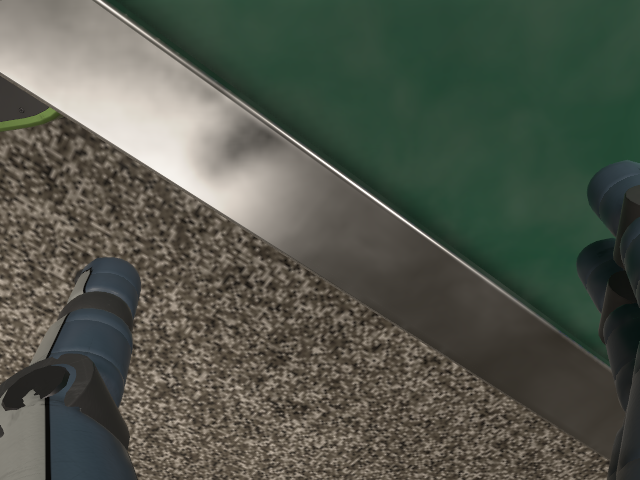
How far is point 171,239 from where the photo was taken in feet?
3.444

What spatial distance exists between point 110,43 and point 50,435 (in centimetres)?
14.4

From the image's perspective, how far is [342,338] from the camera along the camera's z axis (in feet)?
3.896

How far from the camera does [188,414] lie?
4.394ft

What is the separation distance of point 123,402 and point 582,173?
144.6cm

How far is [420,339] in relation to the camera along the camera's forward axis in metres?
0.223

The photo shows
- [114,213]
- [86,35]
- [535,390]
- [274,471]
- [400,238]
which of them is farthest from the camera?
[274,471]

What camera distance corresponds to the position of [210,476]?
1483 millimetres

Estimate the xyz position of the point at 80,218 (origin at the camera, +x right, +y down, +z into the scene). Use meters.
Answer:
(-0.581, -0.052, 1.027)

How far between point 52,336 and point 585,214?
21.8 centimetres

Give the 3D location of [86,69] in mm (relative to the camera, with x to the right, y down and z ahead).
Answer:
(-90, -66, 164)

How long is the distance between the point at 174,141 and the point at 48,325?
1.255 m

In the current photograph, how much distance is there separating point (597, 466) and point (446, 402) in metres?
0.623

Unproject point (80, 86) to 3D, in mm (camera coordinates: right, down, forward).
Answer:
(-94, -60, 166)

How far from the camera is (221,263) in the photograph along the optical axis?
3.543ft

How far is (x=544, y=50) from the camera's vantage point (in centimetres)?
16.9

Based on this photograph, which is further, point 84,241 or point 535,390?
point 84,241

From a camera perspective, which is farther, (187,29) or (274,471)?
(274,471)

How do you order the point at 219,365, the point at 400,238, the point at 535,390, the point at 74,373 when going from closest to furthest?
the point at 74,373 → the point at 400,238 → the point at 535,390 → the point at 219,365

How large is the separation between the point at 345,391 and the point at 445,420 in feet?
1.120

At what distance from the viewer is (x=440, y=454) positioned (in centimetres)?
141.1

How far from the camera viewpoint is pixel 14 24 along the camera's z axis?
0.157 m

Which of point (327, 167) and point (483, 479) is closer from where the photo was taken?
point (327, 167)
